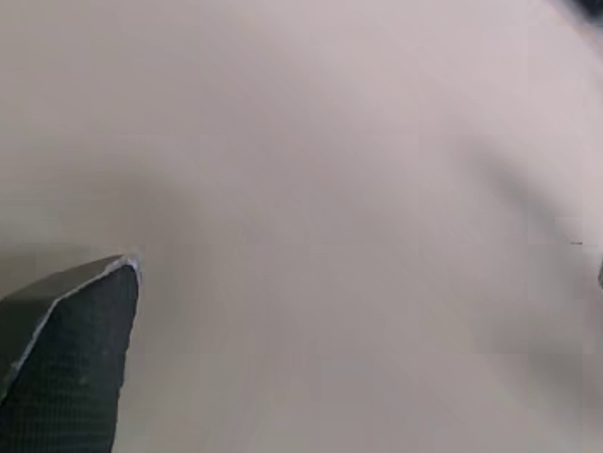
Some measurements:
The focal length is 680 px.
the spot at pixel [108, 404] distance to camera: 3.2 in
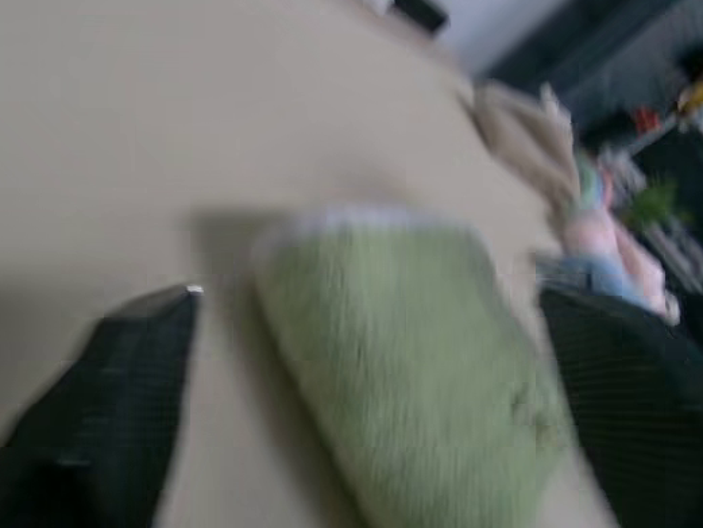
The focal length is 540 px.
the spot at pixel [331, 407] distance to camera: 5.8 in
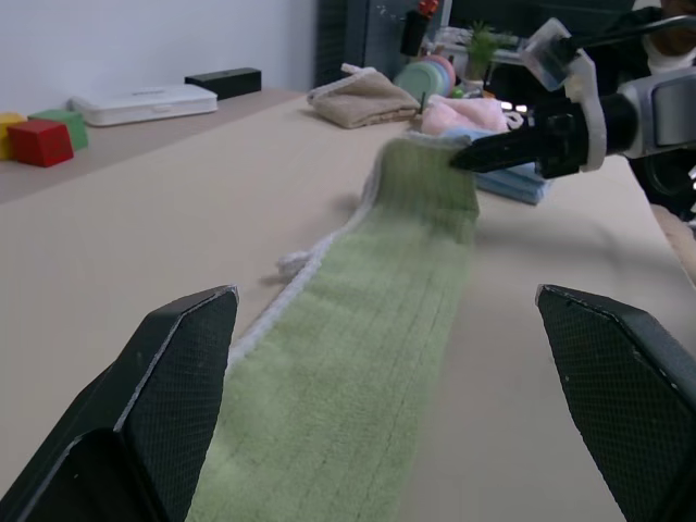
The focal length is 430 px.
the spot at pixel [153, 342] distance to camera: 2.7 in
